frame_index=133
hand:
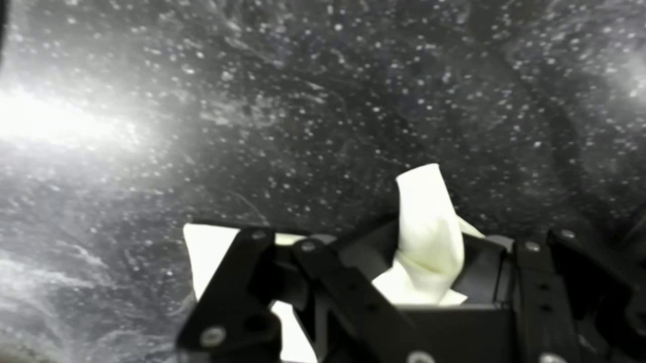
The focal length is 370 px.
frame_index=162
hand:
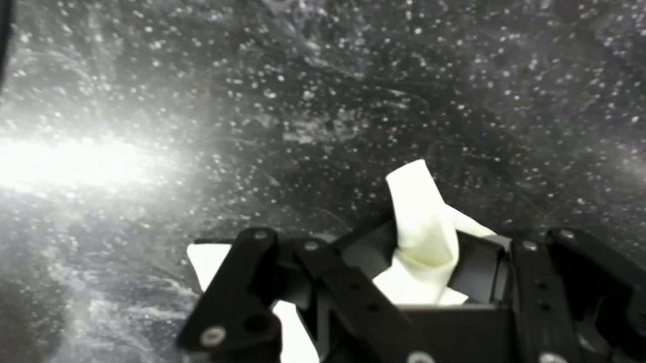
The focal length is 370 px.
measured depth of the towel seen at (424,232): 0.147m.
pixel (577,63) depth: 0.122m.
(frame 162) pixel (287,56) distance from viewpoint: 0.128m.
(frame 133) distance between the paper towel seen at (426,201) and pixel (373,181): 0.022m.
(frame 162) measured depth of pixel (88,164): 0.153m.
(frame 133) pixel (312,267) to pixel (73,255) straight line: 0.134m.
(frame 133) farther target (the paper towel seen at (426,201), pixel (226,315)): The paper towel seen at (426,201).
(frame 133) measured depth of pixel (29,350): 0.210m.
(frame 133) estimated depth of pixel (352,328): 0.082m.
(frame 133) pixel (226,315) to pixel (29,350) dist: 0.197m.
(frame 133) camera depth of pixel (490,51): 0.121m.
